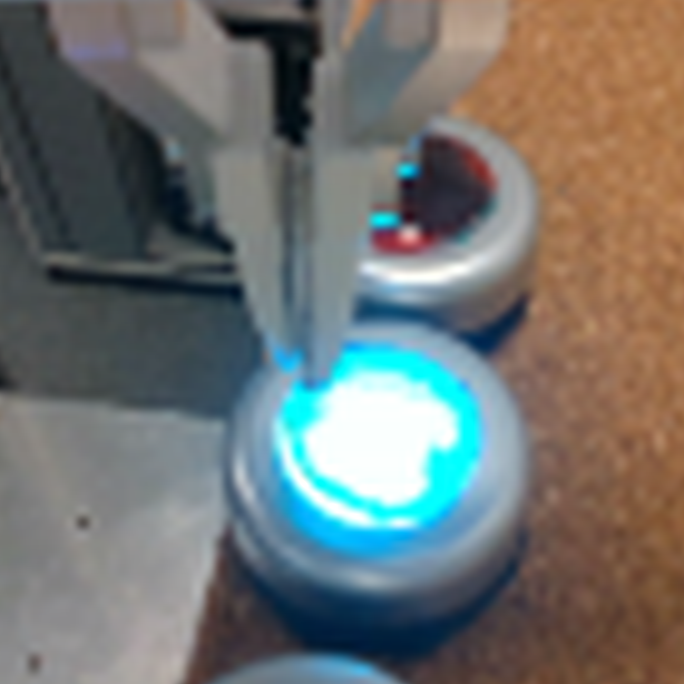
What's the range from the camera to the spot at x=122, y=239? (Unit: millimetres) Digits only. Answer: 1909
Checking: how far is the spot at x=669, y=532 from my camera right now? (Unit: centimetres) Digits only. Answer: 24.7
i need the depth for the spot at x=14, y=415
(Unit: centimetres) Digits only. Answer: 78.9
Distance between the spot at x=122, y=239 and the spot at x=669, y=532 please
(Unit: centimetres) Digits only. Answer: 174.8
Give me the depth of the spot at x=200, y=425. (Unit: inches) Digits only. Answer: 30.7
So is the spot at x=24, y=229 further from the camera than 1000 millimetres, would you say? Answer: Yes.
